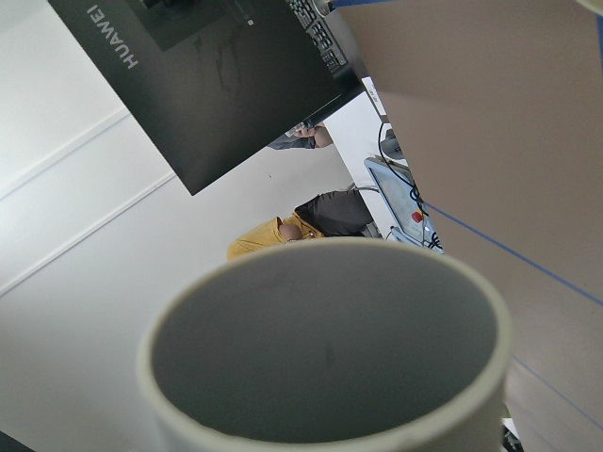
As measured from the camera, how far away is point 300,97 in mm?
745

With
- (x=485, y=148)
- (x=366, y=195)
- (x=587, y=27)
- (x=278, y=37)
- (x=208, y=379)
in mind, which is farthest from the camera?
(x=366, y=195)

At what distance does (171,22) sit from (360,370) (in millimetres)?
689

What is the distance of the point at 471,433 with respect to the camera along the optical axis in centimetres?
8.0

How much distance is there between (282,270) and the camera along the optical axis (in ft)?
0.462

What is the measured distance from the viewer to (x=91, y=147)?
2352 mm

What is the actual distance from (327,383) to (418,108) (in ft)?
1.842

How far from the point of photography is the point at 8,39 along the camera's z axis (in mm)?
2107

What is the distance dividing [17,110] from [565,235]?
2491 mm

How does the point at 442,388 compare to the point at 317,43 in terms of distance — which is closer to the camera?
the point at 442,388

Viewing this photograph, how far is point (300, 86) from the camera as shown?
2.437 feet

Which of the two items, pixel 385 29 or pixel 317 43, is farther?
pixel 317 43

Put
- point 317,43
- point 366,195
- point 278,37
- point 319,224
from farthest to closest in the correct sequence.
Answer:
point 319,224 > point 366,195 > point 317,43 > point 278,37

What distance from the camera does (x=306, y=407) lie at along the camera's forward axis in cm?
14.8

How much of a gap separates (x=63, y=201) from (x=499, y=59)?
2.463 metres

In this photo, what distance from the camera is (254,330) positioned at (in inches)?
5.48

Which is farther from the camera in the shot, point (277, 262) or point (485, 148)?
point (485, 148)

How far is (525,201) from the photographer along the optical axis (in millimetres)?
556

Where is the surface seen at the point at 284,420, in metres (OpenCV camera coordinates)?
(-0.006, 0.066, 0.146)

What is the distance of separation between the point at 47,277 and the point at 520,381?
2449 mm

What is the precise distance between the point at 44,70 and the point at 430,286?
257.1 centimetres

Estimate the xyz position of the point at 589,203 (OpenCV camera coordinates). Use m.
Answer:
(0.300, -0.022, 0.455)

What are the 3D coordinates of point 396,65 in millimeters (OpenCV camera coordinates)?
(132, -225, 615)
